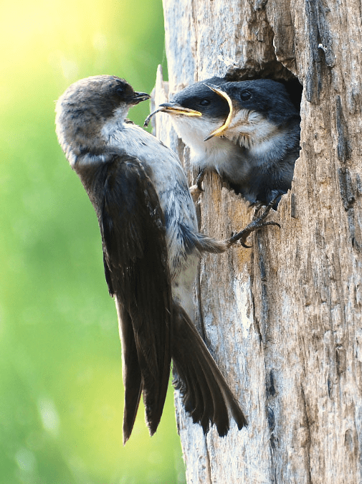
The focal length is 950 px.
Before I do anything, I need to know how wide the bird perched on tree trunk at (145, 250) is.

4.5 cm

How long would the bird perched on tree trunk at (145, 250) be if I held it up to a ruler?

13.5 cm

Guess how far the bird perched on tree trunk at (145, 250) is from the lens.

34.4 cm

